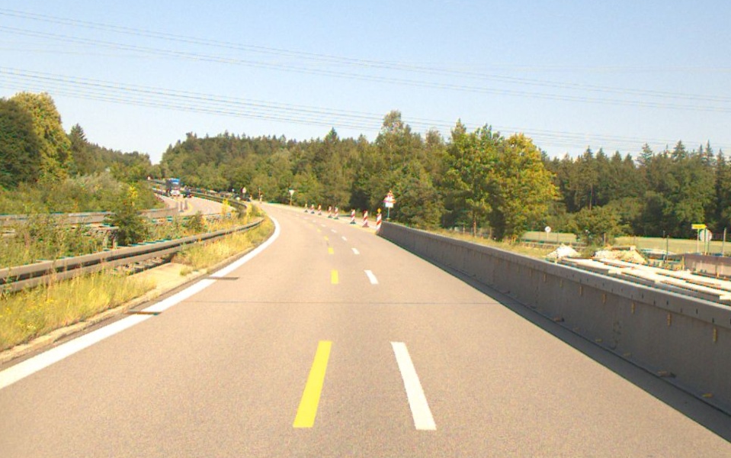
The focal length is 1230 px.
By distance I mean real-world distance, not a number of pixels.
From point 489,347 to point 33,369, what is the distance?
516cm

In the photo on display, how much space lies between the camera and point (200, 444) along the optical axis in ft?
26.9

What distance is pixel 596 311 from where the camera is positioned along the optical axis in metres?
15.5

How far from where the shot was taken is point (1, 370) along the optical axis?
11.7 metres

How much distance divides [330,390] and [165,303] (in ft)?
32.7

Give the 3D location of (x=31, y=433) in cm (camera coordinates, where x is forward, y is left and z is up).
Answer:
(859, 232, -135)

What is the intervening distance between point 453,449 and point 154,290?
47.6 feet

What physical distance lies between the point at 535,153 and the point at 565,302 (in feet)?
194

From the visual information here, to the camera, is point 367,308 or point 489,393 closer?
point 489,393

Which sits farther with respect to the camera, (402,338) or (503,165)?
(503,165)

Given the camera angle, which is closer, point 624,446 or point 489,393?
point 624,446

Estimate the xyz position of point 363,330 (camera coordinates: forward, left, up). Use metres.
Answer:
(16.33, 0.03, -1.27)

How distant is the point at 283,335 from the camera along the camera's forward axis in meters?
15.4

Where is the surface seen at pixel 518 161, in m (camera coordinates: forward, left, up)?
(75.99, -9.49, 3.98)

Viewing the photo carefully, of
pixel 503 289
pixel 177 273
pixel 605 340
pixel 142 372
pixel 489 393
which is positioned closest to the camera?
pixel 489 393

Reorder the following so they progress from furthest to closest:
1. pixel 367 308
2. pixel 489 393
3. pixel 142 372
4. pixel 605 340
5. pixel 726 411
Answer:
1. pixel 367 308
2. pixel 605 340
3. pixel 142 372
4. pixel 489 393
5. pixel 726 411

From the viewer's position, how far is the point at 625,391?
10678mm

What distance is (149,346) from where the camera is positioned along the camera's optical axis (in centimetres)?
1408

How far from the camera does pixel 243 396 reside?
33.8 ft

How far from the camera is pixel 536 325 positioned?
16968mm

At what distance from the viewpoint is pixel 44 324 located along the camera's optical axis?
46.5 ft

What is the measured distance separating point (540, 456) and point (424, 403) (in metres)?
2.36

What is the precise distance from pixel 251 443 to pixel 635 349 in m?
6.29
